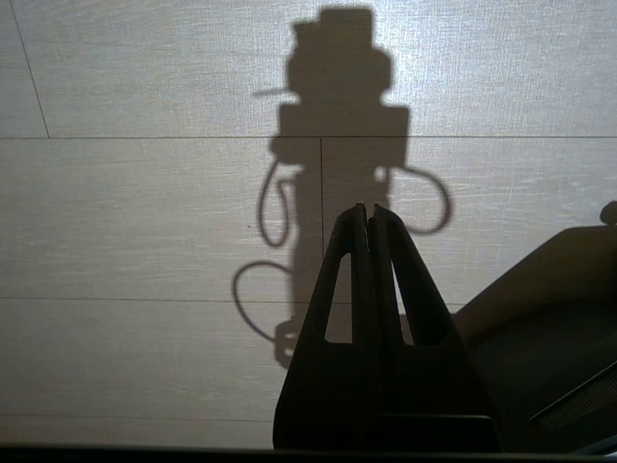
What's the camera depth reading for pixel (396, 67)? Answer in cm.
Looks like 40.5cm.
Pixel (226, 430) is less than 30cm from camera, true? Return a boolean.
false
How far does pixel (589, 44) lie from the point of view of this shot? Answer in cm.
The camera is 38.0cm from pixel (589, 44).
Guess how far pixel (192, 426) is from the lens. Answer in cm.
Approximately 60.7cm.
